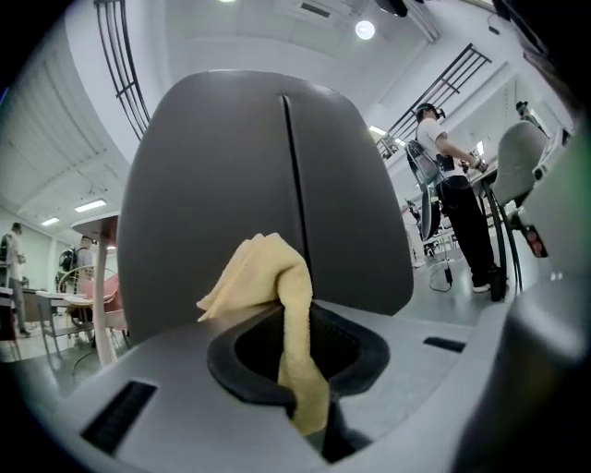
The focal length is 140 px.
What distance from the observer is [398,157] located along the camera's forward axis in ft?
9.775

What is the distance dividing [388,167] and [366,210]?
14.974 feet

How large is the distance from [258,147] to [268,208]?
0.071m

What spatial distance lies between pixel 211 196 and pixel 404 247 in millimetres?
281

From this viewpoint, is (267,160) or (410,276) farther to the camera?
(410,276)

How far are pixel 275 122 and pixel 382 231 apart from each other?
0.676 feet

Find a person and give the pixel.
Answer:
(452,200)

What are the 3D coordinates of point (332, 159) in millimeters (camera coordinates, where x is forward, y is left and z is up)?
(168, -49, 100)

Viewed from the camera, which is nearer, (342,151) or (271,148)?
(271,148)

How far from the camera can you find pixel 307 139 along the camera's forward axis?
6.27 inches

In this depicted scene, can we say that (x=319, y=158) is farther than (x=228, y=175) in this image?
Yes

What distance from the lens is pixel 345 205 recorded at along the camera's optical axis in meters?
0.168

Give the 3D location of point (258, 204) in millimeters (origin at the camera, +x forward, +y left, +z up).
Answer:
(132, 37, 30)

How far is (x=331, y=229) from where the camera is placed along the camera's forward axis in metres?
0.160

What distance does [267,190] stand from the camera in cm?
13.4

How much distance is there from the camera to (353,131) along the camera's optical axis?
187 millimetres

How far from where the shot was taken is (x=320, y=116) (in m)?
0.172

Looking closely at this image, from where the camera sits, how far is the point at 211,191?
0.402 ft
